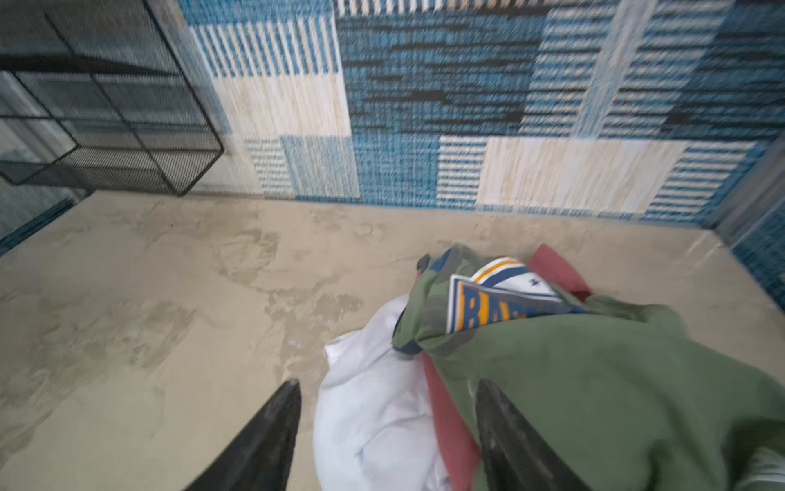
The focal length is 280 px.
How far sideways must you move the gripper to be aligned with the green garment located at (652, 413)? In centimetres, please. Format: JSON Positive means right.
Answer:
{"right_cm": 14.6}
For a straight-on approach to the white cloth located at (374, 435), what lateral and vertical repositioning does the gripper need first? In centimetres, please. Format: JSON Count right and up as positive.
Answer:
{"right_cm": -0.9, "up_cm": -13.5}
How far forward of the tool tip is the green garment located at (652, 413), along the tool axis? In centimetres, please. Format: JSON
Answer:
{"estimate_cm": 3.2}
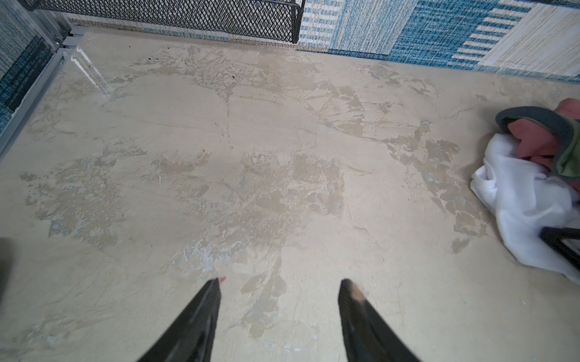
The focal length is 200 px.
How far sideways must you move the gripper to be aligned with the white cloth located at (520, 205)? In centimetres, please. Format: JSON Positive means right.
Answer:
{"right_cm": 32.5}
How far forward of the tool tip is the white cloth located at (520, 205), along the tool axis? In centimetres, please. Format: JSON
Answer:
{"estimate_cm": 16.1}
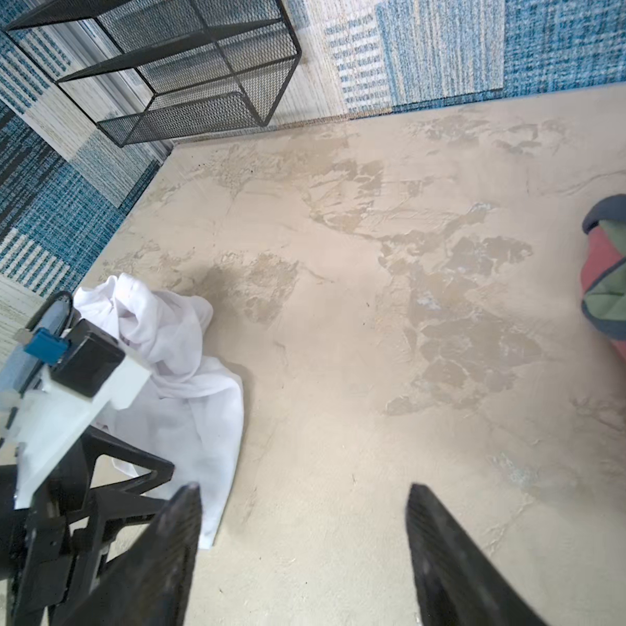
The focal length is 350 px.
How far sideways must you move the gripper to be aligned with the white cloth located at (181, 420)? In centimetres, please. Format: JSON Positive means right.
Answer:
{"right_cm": -11.5}
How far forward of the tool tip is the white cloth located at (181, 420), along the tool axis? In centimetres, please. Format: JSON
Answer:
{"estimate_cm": 19.9}
